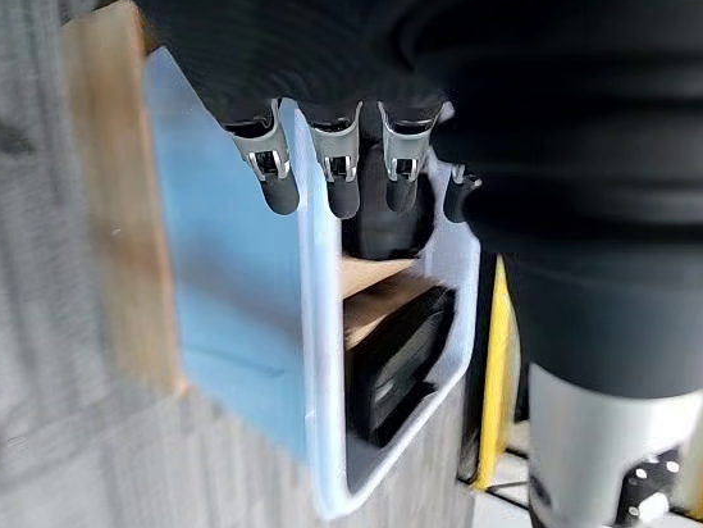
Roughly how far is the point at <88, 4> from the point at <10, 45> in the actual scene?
about 11.2 centimeters

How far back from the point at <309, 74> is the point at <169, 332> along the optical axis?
about 43.0 centimeters

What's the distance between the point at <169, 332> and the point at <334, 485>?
about 29.5 centimeters

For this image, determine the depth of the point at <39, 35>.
about 50.6 centimeters

